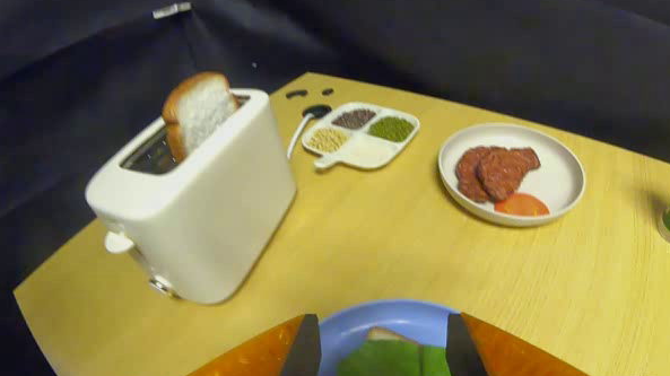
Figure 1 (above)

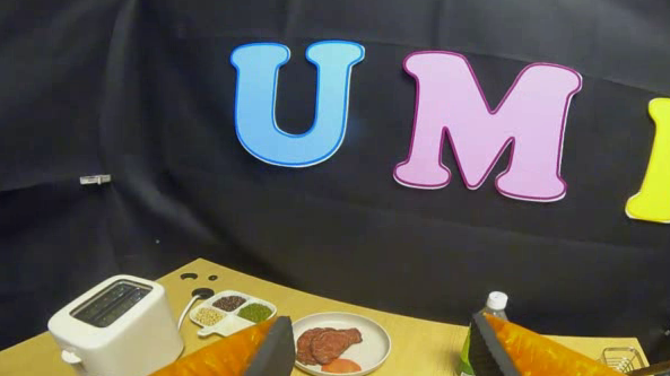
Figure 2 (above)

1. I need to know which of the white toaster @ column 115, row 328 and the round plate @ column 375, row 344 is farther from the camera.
round plate
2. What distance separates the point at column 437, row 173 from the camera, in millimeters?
726
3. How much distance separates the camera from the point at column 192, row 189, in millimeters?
998
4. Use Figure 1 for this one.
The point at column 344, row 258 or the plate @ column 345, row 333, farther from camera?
point at column 344, row 258
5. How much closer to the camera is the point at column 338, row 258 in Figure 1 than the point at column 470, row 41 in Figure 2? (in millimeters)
220
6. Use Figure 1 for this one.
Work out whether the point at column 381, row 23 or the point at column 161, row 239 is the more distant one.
point at column 381, row 23
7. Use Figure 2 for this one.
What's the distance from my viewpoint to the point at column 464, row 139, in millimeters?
690
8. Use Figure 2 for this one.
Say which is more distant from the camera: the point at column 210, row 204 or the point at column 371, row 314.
point at column 210, row 204
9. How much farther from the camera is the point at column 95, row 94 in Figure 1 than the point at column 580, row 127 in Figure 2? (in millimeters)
143
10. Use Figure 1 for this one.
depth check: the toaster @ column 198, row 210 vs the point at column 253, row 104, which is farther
point at column 253, row 104
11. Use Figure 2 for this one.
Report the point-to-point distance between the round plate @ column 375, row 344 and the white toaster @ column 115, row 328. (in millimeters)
474
